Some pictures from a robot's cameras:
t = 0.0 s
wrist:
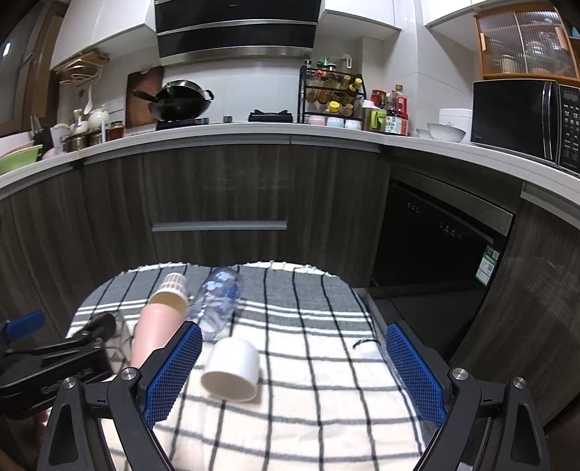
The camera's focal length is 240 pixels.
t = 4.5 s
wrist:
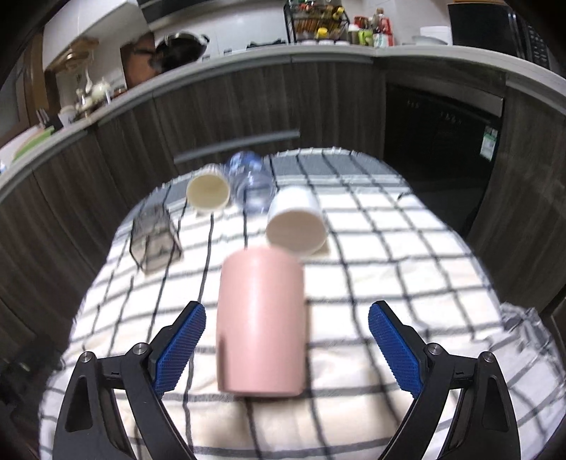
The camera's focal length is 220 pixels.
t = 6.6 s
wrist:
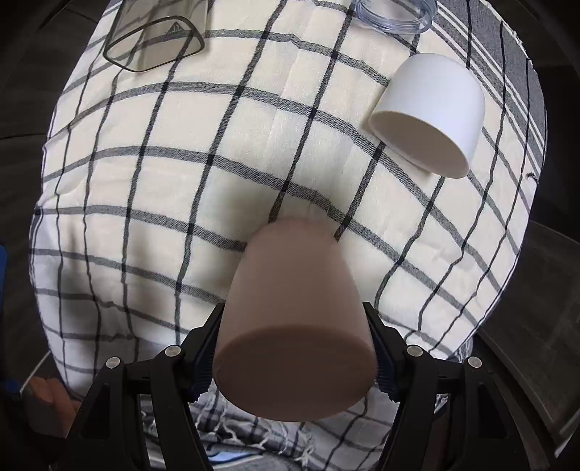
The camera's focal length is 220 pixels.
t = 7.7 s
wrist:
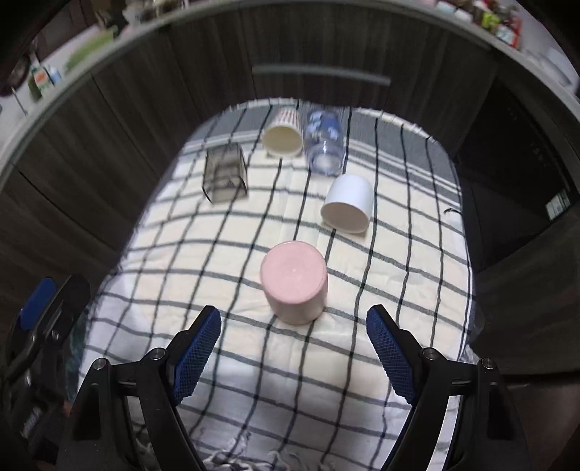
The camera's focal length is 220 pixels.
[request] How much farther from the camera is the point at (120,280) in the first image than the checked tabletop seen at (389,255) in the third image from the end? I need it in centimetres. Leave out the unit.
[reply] 22.1
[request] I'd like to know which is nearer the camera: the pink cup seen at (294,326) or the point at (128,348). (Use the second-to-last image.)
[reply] pink cup seen at (294,326)
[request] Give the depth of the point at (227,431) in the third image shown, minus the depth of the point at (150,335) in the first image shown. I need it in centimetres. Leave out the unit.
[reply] -4.8
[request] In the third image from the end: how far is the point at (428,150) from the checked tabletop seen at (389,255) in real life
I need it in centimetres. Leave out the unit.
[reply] 62.2
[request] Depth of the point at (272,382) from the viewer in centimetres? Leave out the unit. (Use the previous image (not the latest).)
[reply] 6.5
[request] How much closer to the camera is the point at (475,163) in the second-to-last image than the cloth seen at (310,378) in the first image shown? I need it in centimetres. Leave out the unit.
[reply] 14.5
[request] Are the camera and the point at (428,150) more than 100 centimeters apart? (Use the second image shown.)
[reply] nope
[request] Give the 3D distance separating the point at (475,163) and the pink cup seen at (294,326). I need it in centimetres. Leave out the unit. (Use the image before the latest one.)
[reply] 20.6
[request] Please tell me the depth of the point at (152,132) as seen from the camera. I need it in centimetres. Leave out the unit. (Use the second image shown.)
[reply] 74.9
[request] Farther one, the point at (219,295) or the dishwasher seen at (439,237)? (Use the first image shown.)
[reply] dishwasher seen at (439,237)
